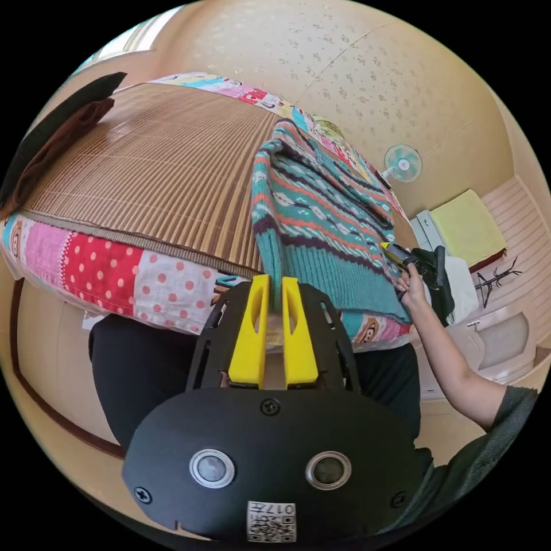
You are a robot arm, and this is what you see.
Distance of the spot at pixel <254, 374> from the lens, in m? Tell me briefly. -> It's about 0.062 metres away.
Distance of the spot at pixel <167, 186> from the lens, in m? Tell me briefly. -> It's about 0.181 metres away.
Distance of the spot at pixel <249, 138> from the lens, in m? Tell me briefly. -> It's about 0.340 metres away.
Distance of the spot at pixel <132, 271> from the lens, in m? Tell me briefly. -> It's about 0.141 metres away.
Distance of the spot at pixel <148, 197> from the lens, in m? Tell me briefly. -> It's about 0.162 metres away.
